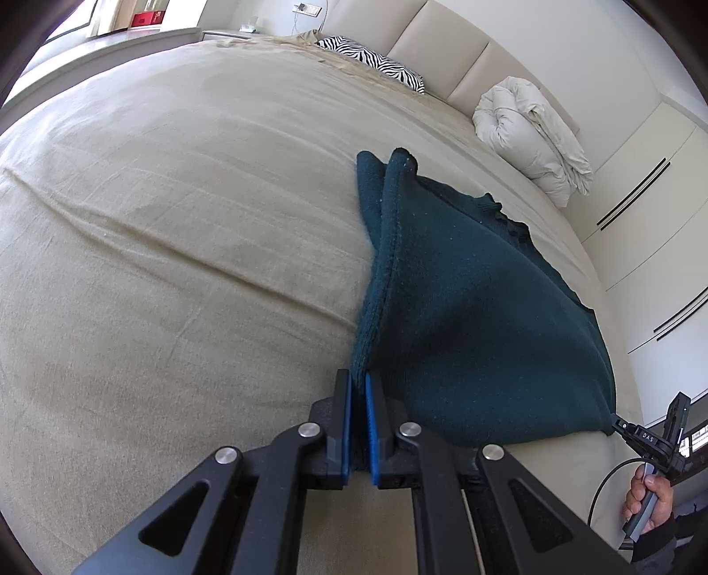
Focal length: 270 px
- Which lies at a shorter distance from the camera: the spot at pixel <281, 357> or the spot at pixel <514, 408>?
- The spot at pixel <281, 357>
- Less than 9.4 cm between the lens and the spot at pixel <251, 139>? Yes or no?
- No
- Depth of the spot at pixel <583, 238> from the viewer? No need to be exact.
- 146 cm
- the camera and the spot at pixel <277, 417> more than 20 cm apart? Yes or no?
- No
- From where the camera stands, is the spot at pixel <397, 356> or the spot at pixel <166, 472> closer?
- The spot at pixel <166, 472>
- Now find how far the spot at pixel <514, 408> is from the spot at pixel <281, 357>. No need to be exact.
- 17 cm
